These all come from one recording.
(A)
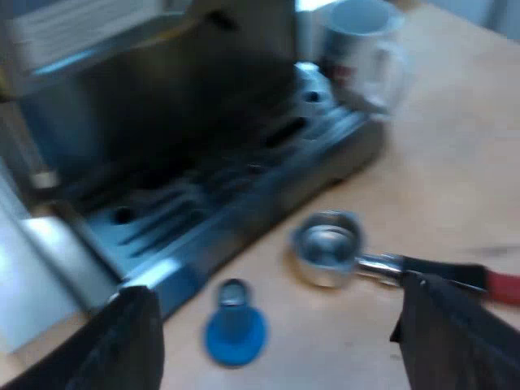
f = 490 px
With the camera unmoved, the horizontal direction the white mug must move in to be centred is left.
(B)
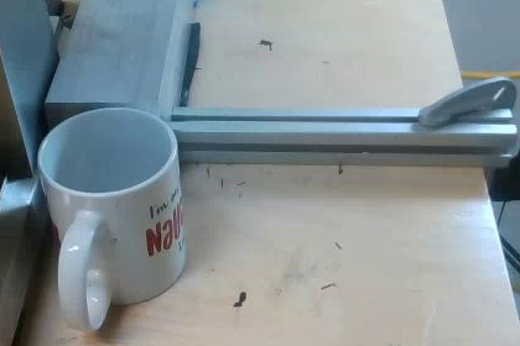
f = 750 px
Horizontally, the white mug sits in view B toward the left.
